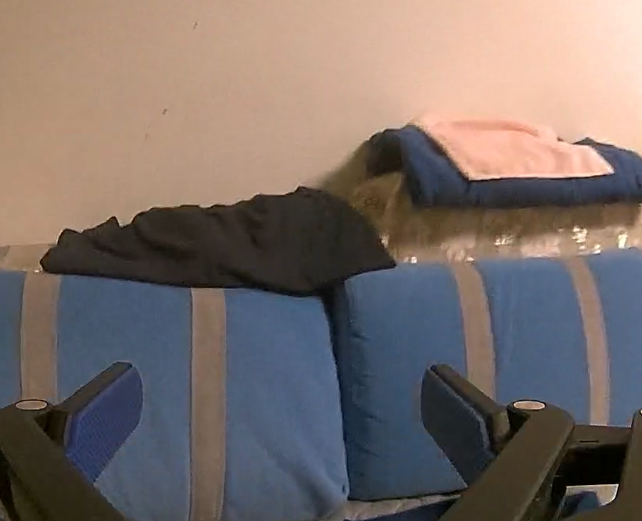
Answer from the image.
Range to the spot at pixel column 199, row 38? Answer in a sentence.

It's about 0.969 meters away.

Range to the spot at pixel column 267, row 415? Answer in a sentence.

It's about 0.711 meters away.

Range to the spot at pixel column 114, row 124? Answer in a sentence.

It's about 0.962 meters away.

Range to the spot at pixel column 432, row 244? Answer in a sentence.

It's about 0.912 meters away.

